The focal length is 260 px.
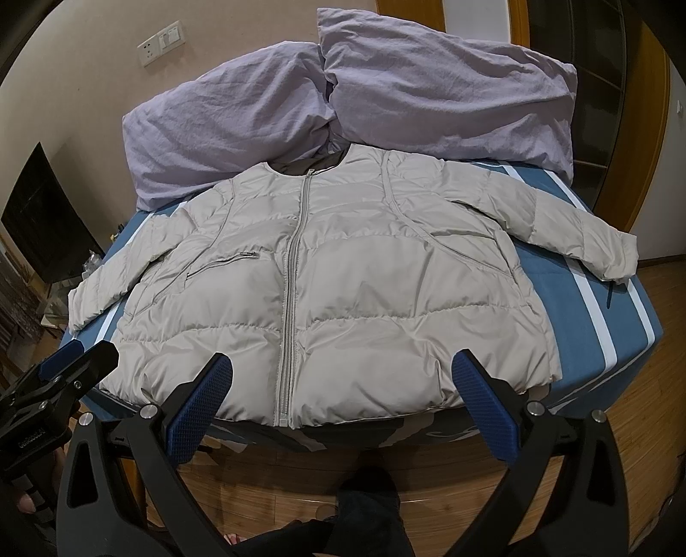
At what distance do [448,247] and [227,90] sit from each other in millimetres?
581

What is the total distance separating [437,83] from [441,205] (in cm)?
30.2

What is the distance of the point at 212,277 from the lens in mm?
298

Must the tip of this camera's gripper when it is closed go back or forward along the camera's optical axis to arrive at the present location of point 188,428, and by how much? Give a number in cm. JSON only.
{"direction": "back", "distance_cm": 6.1}

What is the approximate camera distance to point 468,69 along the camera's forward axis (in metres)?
0.387

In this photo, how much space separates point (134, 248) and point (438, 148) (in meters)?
0.676

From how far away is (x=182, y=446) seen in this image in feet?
0.201

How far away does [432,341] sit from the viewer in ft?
0.725

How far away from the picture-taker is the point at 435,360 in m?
0.201

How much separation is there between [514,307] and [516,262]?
65 millimetres

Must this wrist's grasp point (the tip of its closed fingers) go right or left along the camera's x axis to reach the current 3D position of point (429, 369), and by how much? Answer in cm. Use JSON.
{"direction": "right", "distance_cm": 7.0}

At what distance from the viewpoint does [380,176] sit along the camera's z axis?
46.0 centimetres

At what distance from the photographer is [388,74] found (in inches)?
16.40

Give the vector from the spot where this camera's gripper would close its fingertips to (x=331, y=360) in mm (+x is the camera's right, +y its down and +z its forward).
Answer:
(-9, 32, 91)

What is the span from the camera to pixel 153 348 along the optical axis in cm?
27.1

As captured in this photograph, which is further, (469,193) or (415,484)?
(415,484)

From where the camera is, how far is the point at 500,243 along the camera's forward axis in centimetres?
29.0

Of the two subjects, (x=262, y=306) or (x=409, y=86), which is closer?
(x=262, y=306)

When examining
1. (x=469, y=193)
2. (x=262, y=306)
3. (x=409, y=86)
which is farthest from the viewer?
(x=409, y=86)

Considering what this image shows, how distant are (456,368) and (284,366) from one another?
0.568 ft

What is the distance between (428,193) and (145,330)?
467 millimetres

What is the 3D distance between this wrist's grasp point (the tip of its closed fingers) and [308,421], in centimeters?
11.4

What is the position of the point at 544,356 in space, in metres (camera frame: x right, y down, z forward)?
(0.192, 0.072, 0.187)

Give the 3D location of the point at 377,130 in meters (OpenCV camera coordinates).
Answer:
(0.077, -0.318, 0.494)

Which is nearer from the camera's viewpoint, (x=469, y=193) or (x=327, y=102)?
(x=469, y=193)

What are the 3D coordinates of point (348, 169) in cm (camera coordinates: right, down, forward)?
(1.6, -22.3, 49.8)

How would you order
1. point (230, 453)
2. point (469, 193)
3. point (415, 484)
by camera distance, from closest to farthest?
1. point (469, 193)
2. point (415, 484)
3. point (230, 453)
